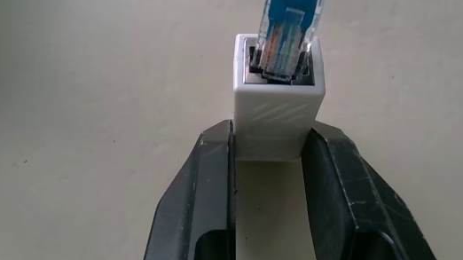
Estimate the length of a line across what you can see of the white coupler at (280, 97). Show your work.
Actual size ≈ 2.0 cm
Endpoints: (234, 97), (323, 98)
Size in pixels = √((323 - 234)² + (98 - 97)²) = 89 px
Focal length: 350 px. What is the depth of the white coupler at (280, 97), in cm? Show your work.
Distance = focal length × actual size / size in pixels = 350 × 2.0 / 89 = 7.9 cm
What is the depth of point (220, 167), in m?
0.074
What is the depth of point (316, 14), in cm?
7.1
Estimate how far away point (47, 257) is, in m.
0.093
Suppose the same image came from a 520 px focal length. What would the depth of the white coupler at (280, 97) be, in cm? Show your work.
Distance = focal length × actual size / size in pixels = 520 × 2.0 / 89 = 11.7 cm
